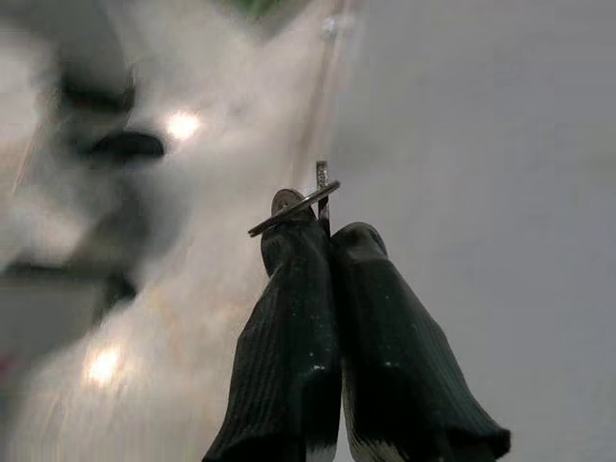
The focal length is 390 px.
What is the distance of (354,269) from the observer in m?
0.072

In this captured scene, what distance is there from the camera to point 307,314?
6.2cm

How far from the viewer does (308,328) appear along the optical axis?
6.0 cm

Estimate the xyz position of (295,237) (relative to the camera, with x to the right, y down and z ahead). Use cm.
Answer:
(-0.3, 0.2, 8.3)

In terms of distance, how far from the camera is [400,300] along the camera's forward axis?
64 millimetres

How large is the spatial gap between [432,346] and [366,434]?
19 mm

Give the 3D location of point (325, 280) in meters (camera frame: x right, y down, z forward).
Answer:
(0.003, 0.010, 0.070)

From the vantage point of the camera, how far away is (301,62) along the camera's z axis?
2.675 feet

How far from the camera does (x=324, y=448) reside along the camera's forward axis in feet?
0.206

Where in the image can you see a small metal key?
(294,203)

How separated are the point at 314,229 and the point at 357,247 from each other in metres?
0.011

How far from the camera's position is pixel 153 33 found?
84.1 cm

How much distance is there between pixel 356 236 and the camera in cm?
8.8

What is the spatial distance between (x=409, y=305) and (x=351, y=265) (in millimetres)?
14
